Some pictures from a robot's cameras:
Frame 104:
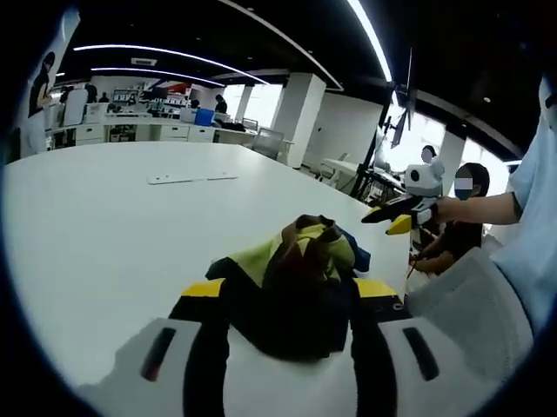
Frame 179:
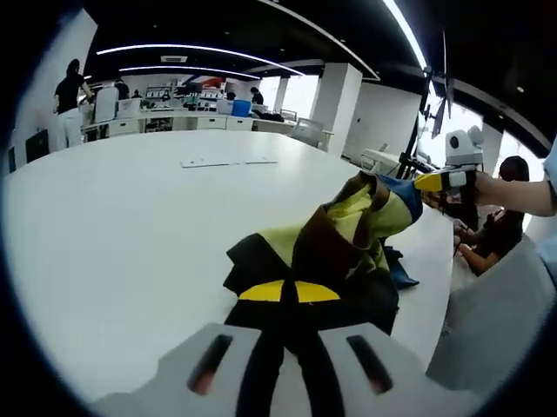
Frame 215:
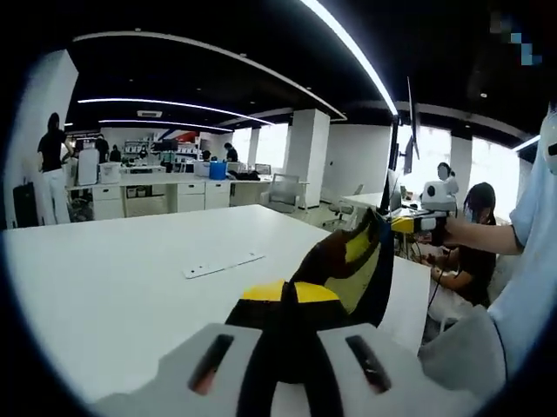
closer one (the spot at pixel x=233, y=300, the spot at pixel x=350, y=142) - the spot at pixel x=233, y=300
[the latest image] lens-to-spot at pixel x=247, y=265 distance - 56cm
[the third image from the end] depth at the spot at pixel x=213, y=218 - 33cm
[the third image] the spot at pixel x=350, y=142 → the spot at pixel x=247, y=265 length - 496cm
